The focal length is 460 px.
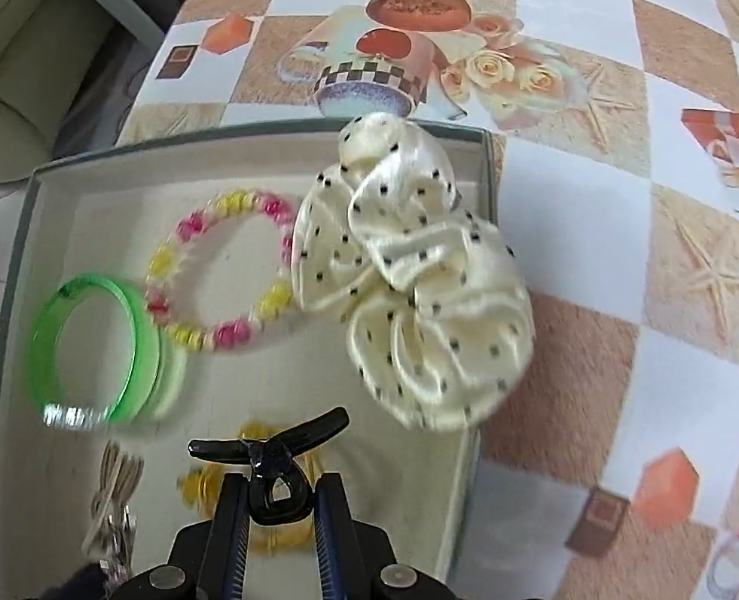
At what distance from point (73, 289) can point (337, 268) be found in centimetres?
13.2

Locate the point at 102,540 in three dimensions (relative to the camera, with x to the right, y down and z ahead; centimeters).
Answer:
(-12.1, 10.9, 16.7)

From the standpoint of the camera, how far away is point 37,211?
18.5cm

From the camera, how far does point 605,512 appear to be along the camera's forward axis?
14.6 cm

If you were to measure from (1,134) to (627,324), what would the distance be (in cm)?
96.3

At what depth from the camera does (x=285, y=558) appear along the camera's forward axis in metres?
0.156

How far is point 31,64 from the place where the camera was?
0.624 m

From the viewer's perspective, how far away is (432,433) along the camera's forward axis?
0.160 metres

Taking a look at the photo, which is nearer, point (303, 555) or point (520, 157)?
point (303, 555)

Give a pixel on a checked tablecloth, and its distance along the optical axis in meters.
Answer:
[668,281], 0.160 meters

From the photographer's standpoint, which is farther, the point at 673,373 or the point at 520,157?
the point at 520,157

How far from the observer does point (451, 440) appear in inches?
6.23

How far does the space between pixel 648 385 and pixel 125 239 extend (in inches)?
9.30

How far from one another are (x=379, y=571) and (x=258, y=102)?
0.673 feet

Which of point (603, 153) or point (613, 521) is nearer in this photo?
point (613, 521)

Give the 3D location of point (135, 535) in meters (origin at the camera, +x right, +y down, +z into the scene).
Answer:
(-0.100, 0.102, 0.165)

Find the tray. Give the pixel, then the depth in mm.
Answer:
[20, 281], 177 mm

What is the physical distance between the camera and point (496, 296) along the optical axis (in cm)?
11.1

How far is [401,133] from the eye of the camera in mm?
117
